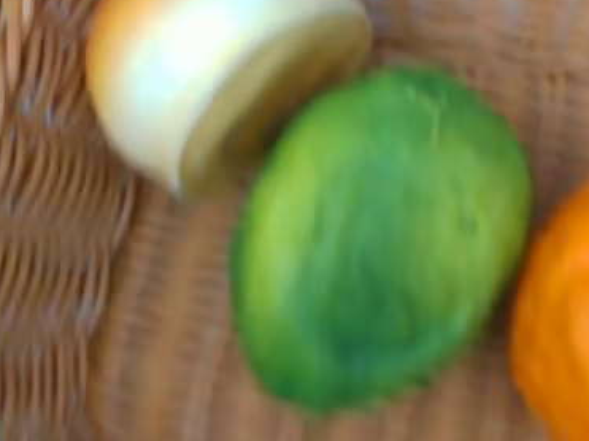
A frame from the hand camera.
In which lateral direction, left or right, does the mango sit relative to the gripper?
Right
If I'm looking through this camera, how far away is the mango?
208 mm
